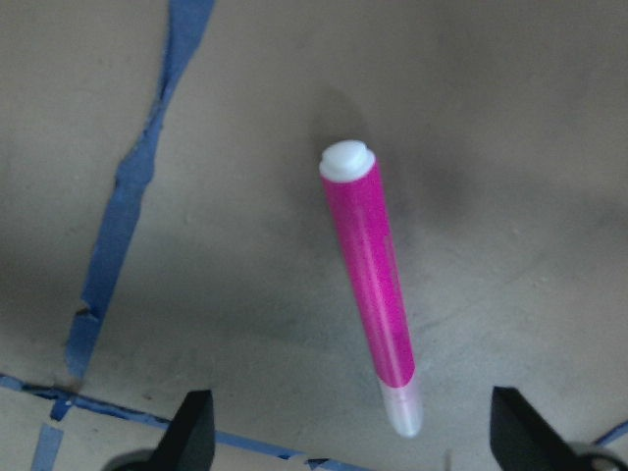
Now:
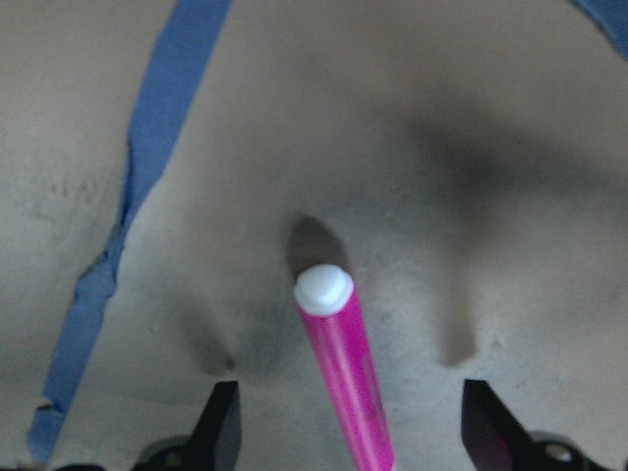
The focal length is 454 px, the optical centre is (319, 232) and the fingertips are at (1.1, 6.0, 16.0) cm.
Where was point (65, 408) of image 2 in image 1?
[101, 313]
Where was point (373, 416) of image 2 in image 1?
[393, 308]
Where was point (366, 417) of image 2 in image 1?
[386, 304]
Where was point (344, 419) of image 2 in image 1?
[366, 307]
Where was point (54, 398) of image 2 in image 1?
[92, 302]
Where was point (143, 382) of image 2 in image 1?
[176, 282]
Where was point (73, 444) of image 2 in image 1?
[107, 356]
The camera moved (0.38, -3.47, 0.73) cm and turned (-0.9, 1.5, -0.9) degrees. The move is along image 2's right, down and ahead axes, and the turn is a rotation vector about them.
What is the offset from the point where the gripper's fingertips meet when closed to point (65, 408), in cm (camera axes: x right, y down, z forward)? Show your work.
Match in image 1: (101, 313)
Lens distortion: small
Without the rotation = (101, 313) rotated by (0.9, -1.5, 0.9) degrees = (86, 303)
Parallax in y = 303 - 408 = -105 px
Pixels from centre = 303 - 232 = 71 px
Depth = (focal length · move down - pixels from centre · move ahead) / parallax = (454 · (-3.47) - 71 · 0.73) / (-105) = (-1575.38 - 51.83) / (-105) = -1627.21 / (-105) = 15.5 cm
Right of the camera = (x - centre x) · depth / focal length = (65 - 319) · 15.5 / 454 = -8.7 cm
Down from the camera = (y - centre y) · depth / focal length = (408 - 232) · 15.5 / 454 = 6.0 cm
From the fingertips = (right, down, depth) - fingertips = (-8.7, 6.0, 15.5) - (1.1, 6.0, 16.0) = (-9.8, 0.0, -0.5) cm
Between the fingers? no
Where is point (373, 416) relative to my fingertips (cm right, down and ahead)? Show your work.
Match in image 1: (393, 308)
Lens distortion: small
Without the rotation = (393, 308) rotated by (0.9, -1.5, 0.9) degrees = (380, 301)
Parallax in y = 301 - 416 = -115 px
Pixels from centre = 301 - 232 = 69 px
Depth = (focal length · move down - pixels from centre · move ahead) / parallax = (454 · (-3.47) - 69 · 0.73) / (-115) = (-1575.38 - 50.37) / (-115) = -1625.75 / (-115) = 14.1 cm
Right of the camera = (x - centre x) · depth / focal length = (373 - 319) · 14.1 / 454 = 1.7 cm
Down from the camera = (y - centre y) · depth / focal length = (416 - 232) · 14.1 / 454 = 5.7 cm
From the fingertips = (right, down, depth) - fingertips = (1.7, 5.7, 14.1) - (1.1, 6.0, 16.0) = (0.6, -0.3, -1.9) cm
Between the fingers? yes
